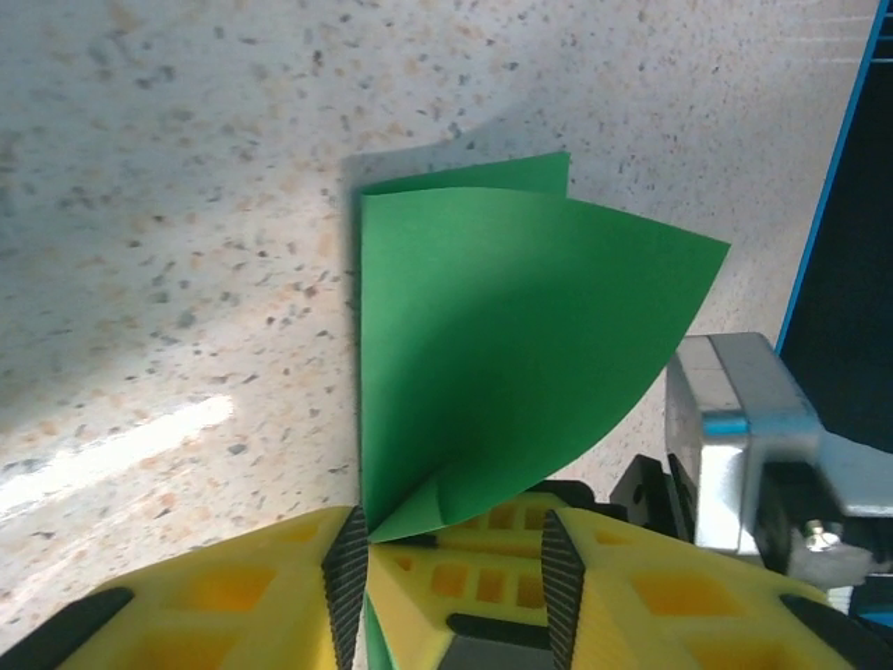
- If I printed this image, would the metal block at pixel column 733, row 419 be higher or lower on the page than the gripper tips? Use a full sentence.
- The metal block at pixel column 733, row 419 is higher in the image.
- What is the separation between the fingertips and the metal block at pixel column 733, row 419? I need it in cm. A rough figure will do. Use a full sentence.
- The Euclidean distance from the gripper fingertips to the metal block at pixel column 733, row 419 is 6 centimetres.
